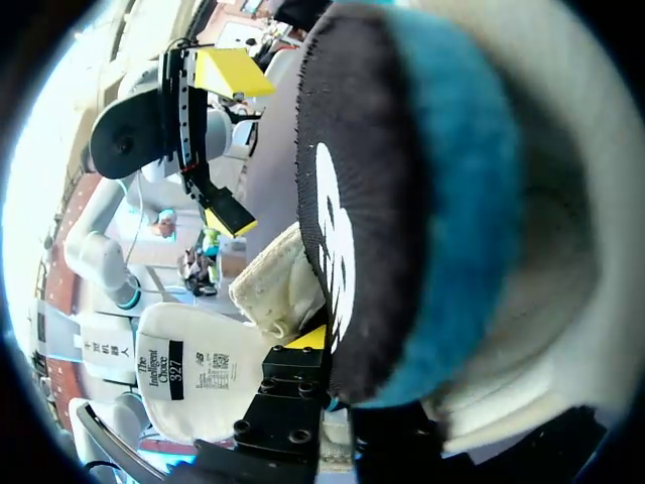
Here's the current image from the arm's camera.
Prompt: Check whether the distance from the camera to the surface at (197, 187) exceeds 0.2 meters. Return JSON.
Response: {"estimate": false}

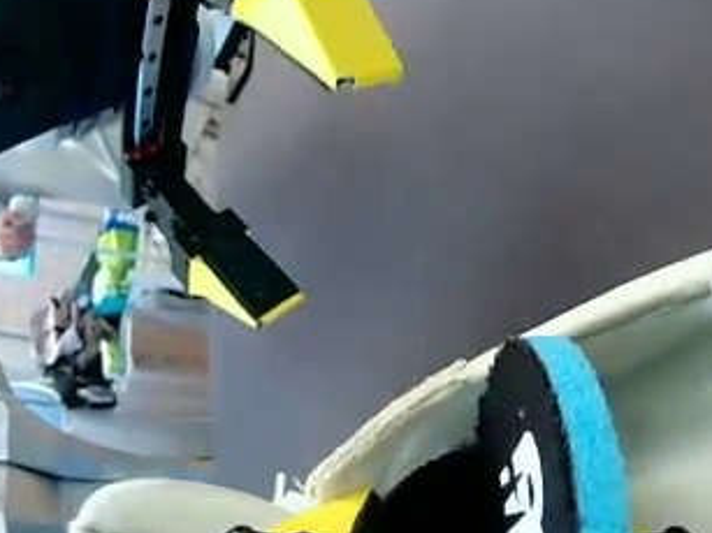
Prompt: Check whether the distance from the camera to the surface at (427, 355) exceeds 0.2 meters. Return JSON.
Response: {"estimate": true}

